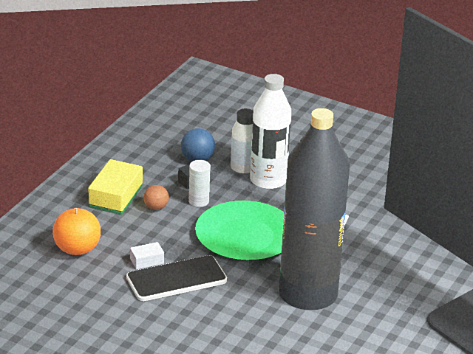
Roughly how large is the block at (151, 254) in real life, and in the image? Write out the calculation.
True size: about 5.1 cm
Edges: (130, 259), (163, 252)
Size in the image = sqrt((163 - 130)^2 + (259 - 252)^2) = 34 px
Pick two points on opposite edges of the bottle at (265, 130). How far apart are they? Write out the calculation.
True size: about 5.9 cm
Edges: (252, 130), (289, 132)
Size in the image = sqrt((289 - 252)^2 + (132 - 130)^2) = 37 px
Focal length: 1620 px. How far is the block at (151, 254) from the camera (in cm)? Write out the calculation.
Depth = focal length * true size / size in the image = 1620 * 5.1 / 34 = 243.0 cm
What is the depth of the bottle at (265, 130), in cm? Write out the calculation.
Depth = focal length * true size / size in the image = 1620 * 5.9 / 37 = 258.3 cm
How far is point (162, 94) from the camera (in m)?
2.87
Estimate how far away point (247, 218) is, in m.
2.56
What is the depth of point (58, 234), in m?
2.43
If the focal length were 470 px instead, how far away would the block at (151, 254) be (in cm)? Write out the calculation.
Depth = focal length * true size / size in the image = 470 * 5.1 / 34 = 70.5 cm
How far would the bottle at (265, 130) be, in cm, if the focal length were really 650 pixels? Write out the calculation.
Depth = focal length * true size / size in the image = 650 * 5.9 / 37 = 103.6 cm
